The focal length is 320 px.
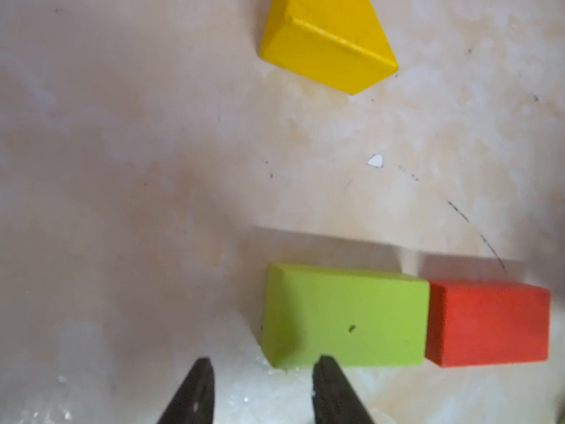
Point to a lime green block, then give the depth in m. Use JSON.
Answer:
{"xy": [345, 314], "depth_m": 0.116}

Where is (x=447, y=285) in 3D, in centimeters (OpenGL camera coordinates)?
(6.4, -2.7, -13.4)

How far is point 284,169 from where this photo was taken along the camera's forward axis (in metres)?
0.12

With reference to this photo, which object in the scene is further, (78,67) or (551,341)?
(551,341)

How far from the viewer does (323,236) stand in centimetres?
12.8

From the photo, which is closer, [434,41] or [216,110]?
[216,110]

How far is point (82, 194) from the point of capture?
98 mm

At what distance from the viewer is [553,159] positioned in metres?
0.17

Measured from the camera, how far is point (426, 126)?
145 millimetres

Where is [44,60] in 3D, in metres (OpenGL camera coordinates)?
(-0.074, 0.044, -0.093)

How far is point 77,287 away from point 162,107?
0.199 feet

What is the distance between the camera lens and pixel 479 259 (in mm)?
157

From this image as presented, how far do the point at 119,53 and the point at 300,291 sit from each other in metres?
0.10

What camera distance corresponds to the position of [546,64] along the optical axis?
0.17 metres

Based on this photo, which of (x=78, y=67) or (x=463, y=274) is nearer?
(x=78, y=67)

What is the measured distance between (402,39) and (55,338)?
16.7 cm

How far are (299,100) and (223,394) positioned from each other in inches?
4.10

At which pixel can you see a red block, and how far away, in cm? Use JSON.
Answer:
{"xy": [490, 323], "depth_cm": 13.8}

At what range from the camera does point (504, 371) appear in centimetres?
16.4
